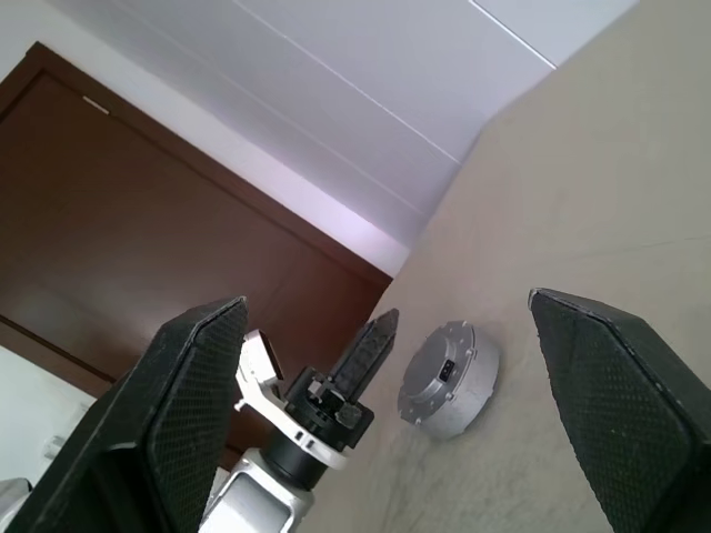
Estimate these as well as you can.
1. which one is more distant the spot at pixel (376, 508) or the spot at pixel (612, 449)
the spot at pixel (376, 508)
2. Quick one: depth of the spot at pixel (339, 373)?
12.7 in
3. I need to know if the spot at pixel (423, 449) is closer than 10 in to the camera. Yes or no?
no
